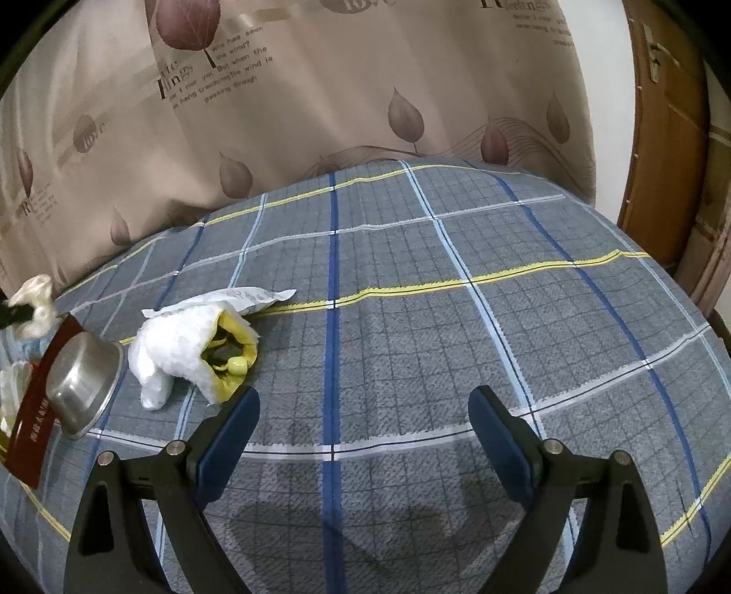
The distance separating the big checked bed cover seen at [411, 273] and the white fluffy toy seen at [178, 347] is roughly 0.170 metres.
Of the white fluffy toy seen at [178, 347] and the big checked bed cover seen at [411, 273], the one in front from the camera's view is the white fluffy toy.
Measured in 3D, the distance from the spot at pixel [188, 294] to the spot at pixel [559, 236] is 0.379 metres.
Measured in 3D, the distance from the spot at pixel [414, 186] to the spot at pixel [224, 265] is 0.241 metres.
